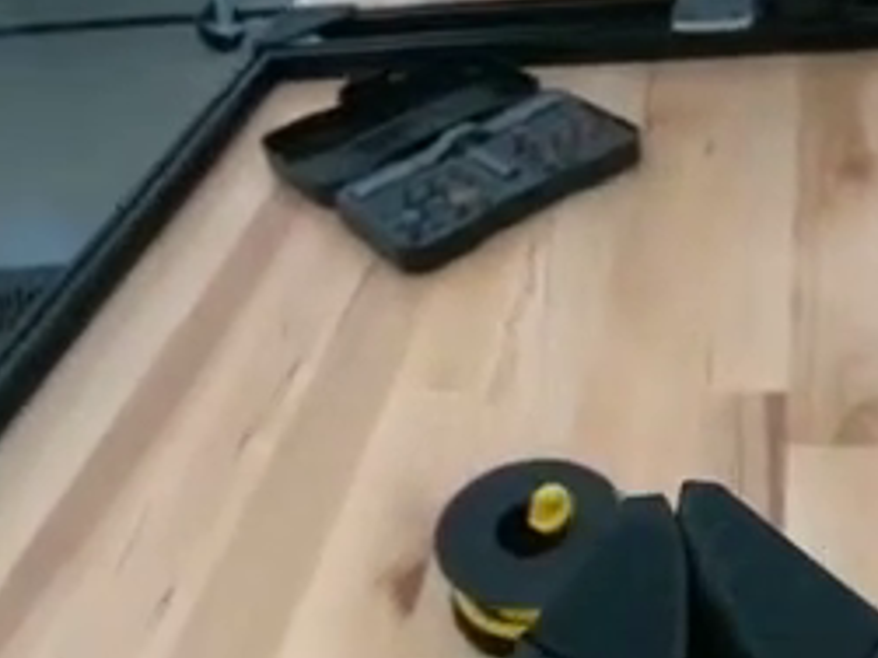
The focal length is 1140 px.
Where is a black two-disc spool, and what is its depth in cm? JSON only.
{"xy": [526, 516], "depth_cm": 40.0}
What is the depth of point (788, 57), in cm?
72.4
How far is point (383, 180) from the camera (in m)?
0.631
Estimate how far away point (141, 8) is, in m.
3.294
